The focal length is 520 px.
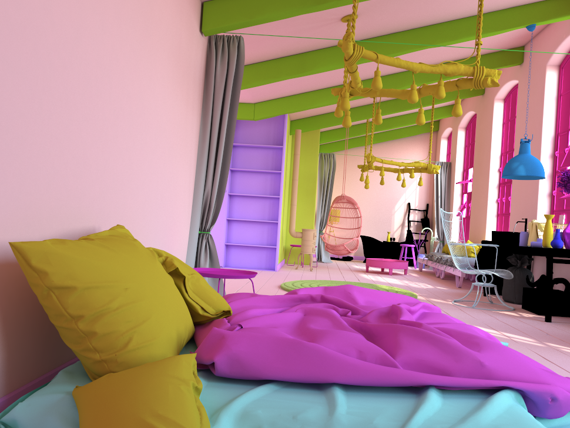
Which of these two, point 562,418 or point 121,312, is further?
point 562,418

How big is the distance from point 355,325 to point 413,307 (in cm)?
44

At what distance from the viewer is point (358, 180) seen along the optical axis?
15.1 meters

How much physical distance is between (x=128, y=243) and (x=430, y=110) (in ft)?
37.9

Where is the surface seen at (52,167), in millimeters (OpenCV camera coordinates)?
(-1069, -212, 2406)

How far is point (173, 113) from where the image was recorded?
4.26 metres

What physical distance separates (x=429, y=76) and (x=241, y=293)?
6.65 m

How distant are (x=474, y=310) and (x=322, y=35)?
3820 millimetres

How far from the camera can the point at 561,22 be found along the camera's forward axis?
24.3ft

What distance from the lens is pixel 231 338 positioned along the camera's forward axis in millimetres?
2131

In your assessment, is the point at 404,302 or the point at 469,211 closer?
the point at 404,302

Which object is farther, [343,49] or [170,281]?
[343,49]

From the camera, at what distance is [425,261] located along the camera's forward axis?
1151cm

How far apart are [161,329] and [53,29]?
1414mm

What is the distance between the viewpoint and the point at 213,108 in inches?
206

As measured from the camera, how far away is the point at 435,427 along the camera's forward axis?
183 centimetres

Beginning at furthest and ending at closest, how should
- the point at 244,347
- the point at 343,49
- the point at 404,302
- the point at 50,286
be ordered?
the point at 343,49 > the point at 404,302 > the point at 244,347 > the point at 50,286

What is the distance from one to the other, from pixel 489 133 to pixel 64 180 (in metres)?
9.36

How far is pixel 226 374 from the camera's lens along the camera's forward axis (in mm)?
2095

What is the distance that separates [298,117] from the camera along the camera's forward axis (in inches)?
427

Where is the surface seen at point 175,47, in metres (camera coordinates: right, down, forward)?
(-0.88, -1.34, 4.23)

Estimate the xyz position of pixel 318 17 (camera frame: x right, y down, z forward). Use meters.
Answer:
(0.37, -2.20, 5.86)

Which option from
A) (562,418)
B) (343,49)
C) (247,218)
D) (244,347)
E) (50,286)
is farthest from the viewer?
(247,218)
